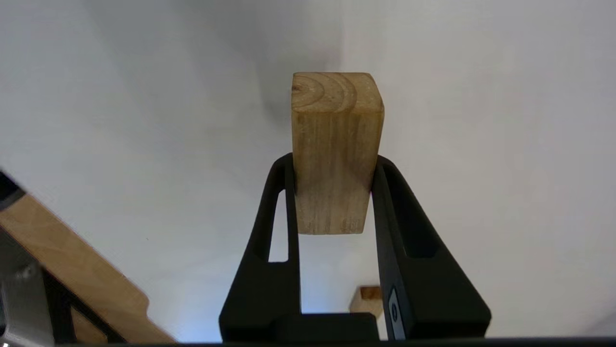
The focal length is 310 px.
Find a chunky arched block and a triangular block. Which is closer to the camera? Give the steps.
Chunky arched block: at (334, 150), depth ≈ 10.1 cm
Triangular block: at (366, 300), depth ≈ 31.4 cm
Compare the depths: 10.1 < 31.4
Answer: chunky arched block
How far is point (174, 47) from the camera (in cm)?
13.1
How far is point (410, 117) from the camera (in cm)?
16.8
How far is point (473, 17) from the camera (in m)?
0.133
